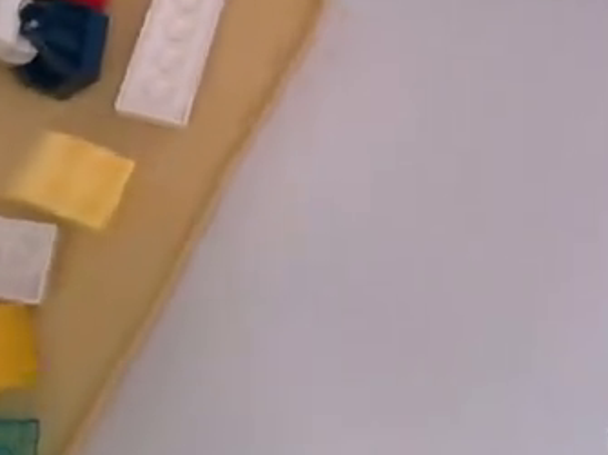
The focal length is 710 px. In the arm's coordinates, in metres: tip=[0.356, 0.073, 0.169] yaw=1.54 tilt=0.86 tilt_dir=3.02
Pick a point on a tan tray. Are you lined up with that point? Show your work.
Tan tray: pixel (115, 276)
Going straight down, the gripper lands at: (222, 445)
Error right in the picture ≈ -0.046 m
Error up in the picture ≈ 0.067 m
Picture right, in the arm's axes = (cos(yaw), sin(yaw)) = (cos(1.54), sin(1.54)) = (0.031, 1.000)
Picture up, in the arm's axes = (-sin(yaw), cos(yaw)) = (-1.000, 0.031)
Move = error right · picture right + error up · picture up = -0.046 · (0.031, 1.000) + 0.067 · (-1.000, 0.031) = (-0.068, -0.044) m
Target = tip + move = (0.356, 0.073) + (-0.068, -0.044) = (0.288, 0.029) m
Distance to move = √((-0.068)² + (-0.044)²) = 0.081 m
Lined up (within 0.02 m)? 0.081 ≥ 0.02, so no
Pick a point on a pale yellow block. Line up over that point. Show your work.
Pale yellow block: pixel (75, 180)
Going straight down, the gripper lands at: (222, 445)
Error right in the picture ≈ -0.062 m
Error up in the picture ≈ 0.100 m
Picture right, in the arm's axes = (cos(yaw), sin(yaw)) = (cos(1.54), sin(1.54)) = (0.031, 1.000)
Picture up, in the arm's axes = (-sin(yaw), cos(yaw)) = (-1.000, 0.031)
Move = error right · picture right + error up · picture up = -0.062 · (0.031, 1.000) + 0.100 · (-1.000, 0.031) = (-0.102, -0.059) m
Target = tip + move = (0.356, 0.073) + (-0.102, -0.059) = (0.254, 0.014) m
Distance to move = √((-0.102)² + (-0.059)²) = 0.118 m
Lined up before the move (within 0.02 m)? 0.118 ≥ 0.02, so no
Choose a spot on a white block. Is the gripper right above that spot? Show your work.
White block: pixel (164, 77)
Going straight down, the gripper lands at: (222, 445)
Error right in the picture ≈ -0.030 m
Error up in the picture ≈ 0.154 m
Picture right, in the arm's axes = (cos(yaw), sin(yaw)) = (cos(1.54), sin(1.54)) = (0.031, 1.000)
Picture up, in the arm's axes = (-sin(yaw), cos(yaw)) = (-1.000, 0.031)
Move = error right · picture right + error up · picture up = -0.030 · (0.031, 1.000) + 0.154 · (-1.000, 0.031) = (-0.155, -0.025) m
Target = tip + move = (0.356, 0.073) + (-0.155, -0.025) = (0.201, 0.048) m
Distance to move = √((-0.155)² + (-0.025)²) = 0.157 m
Lined up (within 0.02 m)? 0.157 ≥ 0.02, so no
